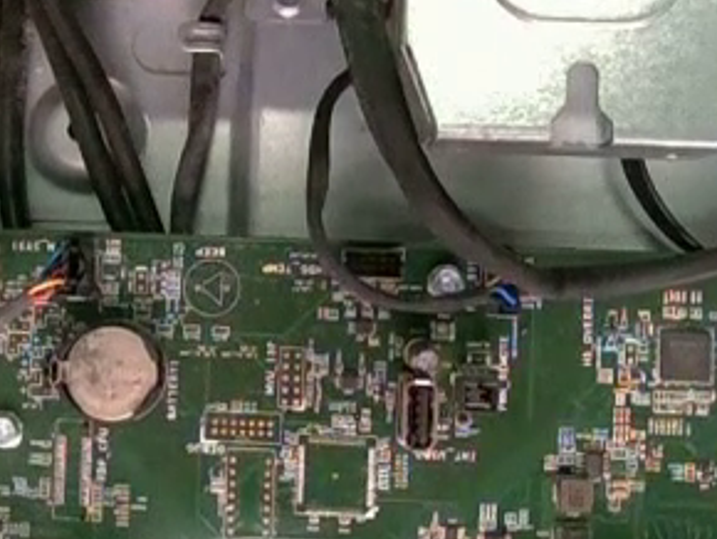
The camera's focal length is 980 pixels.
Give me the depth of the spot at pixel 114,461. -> Approximately 0.210m
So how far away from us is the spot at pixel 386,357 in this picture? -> Approximately 0.212m
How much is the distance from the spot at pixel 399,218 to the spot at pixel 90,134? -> Approximately 0.073m
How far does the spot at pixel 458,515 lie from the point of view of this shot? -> Approximately 0.212m
